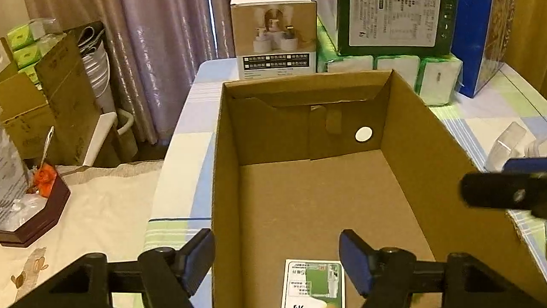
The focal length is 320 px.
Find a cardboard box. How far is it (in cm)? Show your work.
Position in the image: (273, 21)
Edge pixels: (233, 35), (316, 28)
Apparent size = √((316 − 233)² + (35 − 28)²) = 83 px
Real size ≈ 13.1 cm
Depth = focal length × real size / apparent size = 320 × 13.1 / 83 = 50.5 cm
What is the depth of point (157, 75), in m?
1.535
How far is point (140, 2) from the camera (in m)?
1.282
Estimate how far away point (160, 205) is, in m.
0.395
